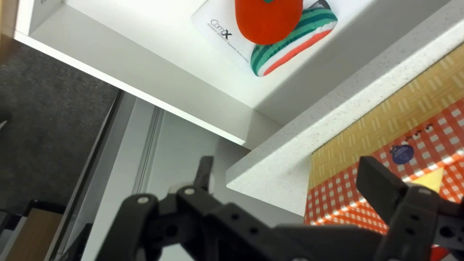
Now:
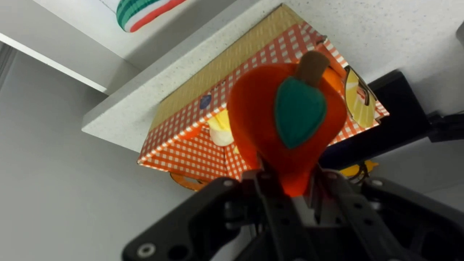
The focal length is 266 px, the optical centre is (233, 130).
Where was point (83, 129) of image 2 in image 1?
[228, 185]
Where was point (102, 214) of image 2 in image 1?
out of view
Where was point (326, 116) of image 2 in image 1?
moved
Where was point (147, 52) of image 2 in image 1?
[277, 99]
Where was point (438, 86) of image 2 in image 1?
out of view
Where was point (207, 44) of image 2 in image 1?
[381, 83]
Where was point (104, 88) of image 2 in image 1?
[243, 141]
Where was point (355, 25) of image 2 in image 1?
out of view
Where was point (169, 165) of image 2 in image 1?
hidden
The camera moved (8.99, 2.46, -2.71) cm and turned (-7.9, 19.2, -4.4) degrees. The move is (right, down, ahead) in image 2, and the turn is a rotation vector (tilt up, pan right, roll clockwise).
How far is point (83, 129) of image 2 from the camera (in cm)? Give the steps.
In image 1: (228, 185)
Lens distortion: small
Corrected for the turn = (228, 185) rotated by (7.9, -19.2, 4.4) degrees = (133, 146)
Shift in x = 133 - 83 = 50 px
Pixels from centre = 133 - 233 = -100 px
Depth = (focal length * move right - pixels from centre * move ahead) / shift = (266 * 8.99 - (-100) * (-2.71)) / 50 = (2391.34 - 271) / 50 = 2120.34 / 50 = 42.4 cm
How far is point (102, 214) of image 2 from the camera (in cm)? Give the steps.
In image 1: out of view, so can't triangulate
Depth ≈ 49.3 cm
